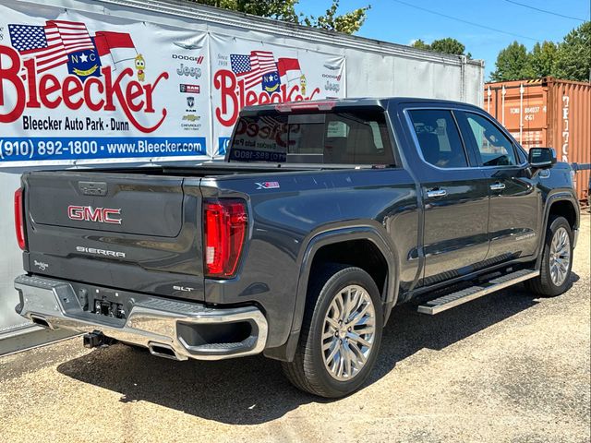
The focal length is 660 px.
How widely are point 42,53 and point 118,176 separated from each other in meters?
2.58

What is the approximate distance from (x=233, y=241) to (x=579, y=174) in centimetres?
1279

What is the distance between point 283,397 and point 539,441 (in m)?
1.61

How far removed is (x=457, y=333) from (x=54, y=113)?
4019 millimetres

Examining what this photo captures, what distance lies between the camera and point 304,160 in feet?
17.6

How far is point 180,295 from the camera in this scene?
3.61m

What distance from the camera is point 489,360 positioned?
5082 millimetres

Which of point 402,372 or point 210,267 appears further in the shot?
point 402,372

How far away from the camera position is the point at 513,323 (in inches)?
239

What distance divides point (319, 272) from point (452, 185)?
1.55 metres

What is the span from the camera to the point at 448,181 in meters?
5.11

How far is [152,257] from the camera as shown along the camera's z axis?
3.67m

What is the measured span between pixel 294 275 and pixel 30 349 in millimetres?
2977

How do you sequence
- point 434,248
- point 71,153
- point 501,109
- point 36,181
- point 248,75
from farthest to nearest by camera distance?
1. point 501,109
2. point 248,75
3. point 71,153
4. point 434,248
5. point 36,181

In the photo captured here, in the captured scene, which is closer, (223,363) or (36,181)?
(36,181)

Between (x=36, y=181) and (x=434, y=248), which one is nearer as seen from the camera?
(x=36, y=181)

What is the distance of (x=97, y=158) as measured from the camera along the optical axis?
6219 mm

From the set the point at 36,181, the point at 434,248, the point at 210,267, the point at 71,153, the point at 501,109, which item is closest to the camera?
the point at 210,267

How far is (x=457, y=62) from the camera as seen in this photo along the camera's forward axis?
1126cm

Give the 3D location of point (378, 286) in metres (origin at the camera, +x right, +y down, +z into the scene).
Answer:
(0.59, 0.47, 4.78)

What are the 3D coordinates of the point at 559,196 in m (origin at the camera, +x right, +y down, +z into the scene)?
(2.64, -0.25, 6.65)

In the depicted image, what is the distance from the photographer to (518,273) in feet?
20.3

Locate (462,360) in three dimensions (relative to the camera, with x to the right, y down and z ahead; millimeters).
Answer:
(1277, 1065, 5086)
